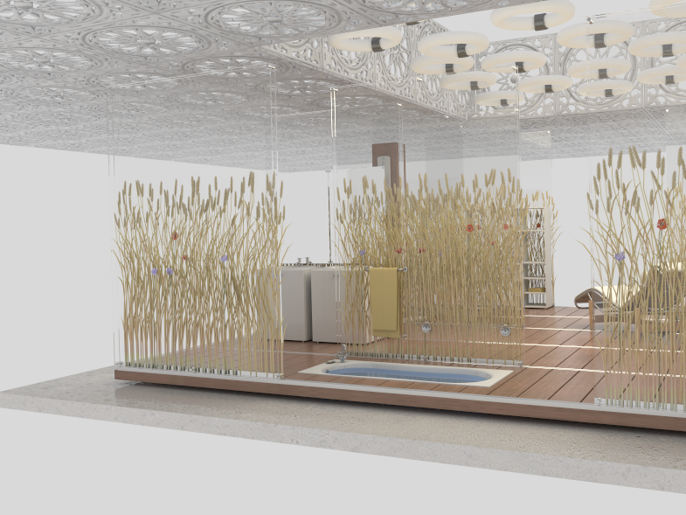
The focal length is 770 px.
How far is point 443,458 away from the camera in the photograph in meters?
5.04

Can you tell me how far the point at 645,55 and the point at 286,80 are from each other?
397 centimetres

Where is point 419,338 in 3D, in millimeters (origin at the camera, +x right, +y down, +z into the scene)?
(706, 746, 7157)

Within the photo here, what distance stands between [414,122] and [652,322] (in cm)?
294

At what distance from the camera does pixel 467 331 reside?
694 cm

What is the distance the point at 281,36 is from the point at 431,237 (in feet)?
7.33

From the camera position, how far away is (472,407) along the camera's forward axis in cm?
567

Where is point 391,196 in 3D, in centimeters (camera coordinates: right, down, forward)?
(45, -57, 723)

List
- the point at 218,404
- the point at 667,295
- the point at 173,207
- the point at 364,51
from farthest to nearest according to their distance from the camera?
the point at 364,51, the point at 173,207, the point at 218,404, the point at 667,295

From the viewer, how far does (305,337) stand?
8.52m

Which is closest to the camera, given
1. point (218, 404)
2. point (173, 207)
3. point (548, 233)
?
point (218, 404)

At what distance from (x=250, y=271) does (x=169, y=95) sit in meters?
1.75

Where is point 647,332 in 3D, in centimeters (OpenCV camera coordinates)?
(198, 49, 507)

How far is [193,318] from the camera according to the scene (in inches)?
267

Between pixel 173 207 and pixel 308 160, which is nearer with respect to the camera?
pixel 173 207

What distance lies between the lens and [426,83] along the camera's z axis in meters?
7.01

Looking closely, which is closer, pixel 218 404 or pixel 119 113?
pixel 218 404

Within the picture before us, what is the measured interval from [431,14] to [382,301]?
2.70 m

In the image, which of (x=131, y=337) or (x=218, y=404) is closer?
(x=218, y=404)

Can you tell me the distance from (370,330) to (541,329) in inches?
107

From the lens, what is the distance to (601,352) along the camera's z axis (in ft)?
17.1

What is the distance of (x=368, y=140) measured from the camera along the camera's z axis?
7308 mm

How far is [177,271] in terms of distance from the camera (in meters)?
6.84
